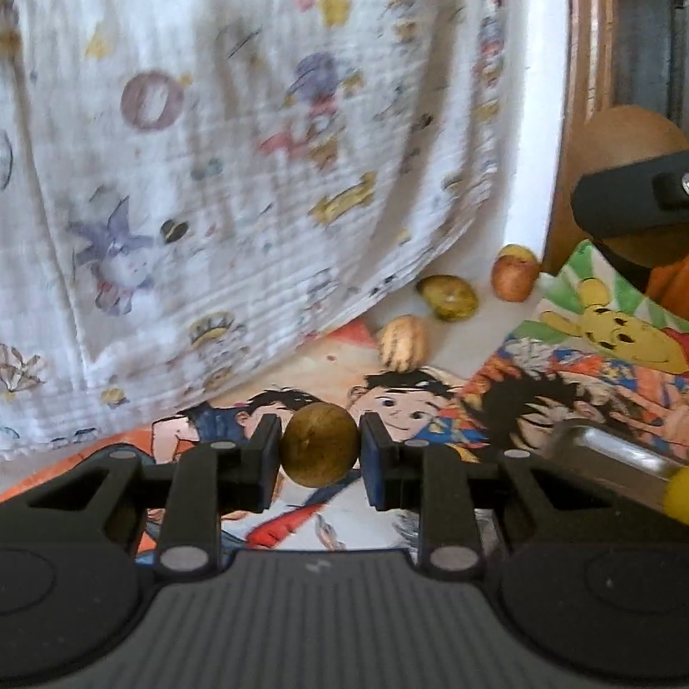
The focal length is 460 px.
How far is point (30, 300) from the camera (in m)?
0.214
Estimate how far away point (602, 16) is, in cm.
45.4
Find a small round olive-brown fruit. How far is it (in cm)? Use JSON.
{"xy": [320, 435], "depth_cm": 13.4}
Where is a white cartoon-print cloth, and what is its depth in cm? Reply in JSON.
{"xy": [129, 131], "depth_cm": 22.0}
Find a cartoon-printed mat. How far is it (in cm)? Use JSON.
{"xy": [433, 408], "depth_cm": 38.8}
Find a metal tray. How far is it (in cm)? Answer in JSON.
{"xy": [606, 453], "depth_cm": 32.1}
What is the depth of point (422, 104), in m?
0.420
